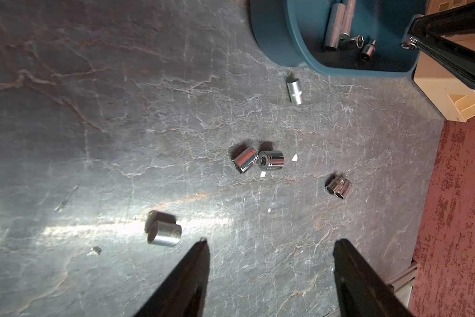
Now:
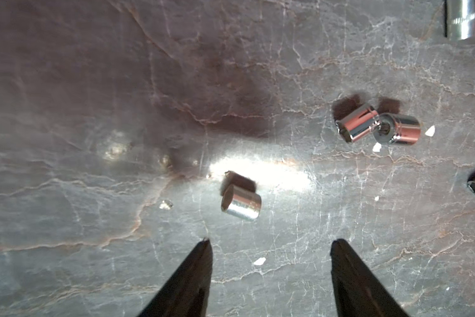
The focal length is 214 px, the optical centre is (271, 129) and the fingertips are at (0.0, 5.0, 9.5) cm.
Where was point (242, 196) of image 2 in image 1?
[166, 228]
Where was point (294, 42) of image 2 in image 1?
[197, 113]
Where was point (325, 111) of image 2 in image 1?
[224, 154]
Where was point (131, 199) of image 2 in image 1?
[58, 254]
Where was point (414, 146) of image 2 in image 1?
[286, 169]
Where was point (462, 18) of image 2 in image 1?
[295, 93]
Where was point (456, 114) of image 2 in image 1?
[308, 145]
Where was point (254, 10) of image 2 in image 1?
[167, 96]
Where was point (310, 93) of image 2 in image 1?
[212, 144]
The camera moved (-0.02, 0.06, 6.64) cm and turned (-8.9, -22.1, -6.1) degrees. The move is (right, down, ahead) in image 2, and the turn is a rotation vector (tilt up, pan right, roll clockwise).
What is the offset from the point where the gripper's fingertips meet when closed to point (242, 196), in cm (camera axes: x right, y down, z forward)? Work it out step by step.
Match in image 1: (166, 228)
Lens distortion: small, but non-square pixels can throw off triangulation
Depth by eye ≈ 12.3 cm
Right of the camera ≈ -1.6 cm
Down from the camera ≈ 3.6 cm
From the fingertips = (right, down, depth) - fingertips = (-1.6, 3.6, 12.3) - (0.0, 5.0, 9.5) = (-1.6, -1.4, 2.8) cm
Between the fingers? no
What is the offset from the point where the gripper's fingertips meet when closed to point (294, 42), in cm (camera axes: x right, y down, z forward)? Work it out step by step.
Match in image 1: (197, 113)
Lens distortion: small, but non-square pixels can throw off triangulation
Depth by eye ≈ 11.6 cm
Right of the camera ≈ 1.3 cm
Down from the camera ≈ -4.4 cm
From the fingertips = (right, down, depth) - fingertips = (1.3, -4.4, 11.6) - (0.0, 5.0, 9.5) = (1.3, -9.4, 2.1) cm
Between the fingers? no
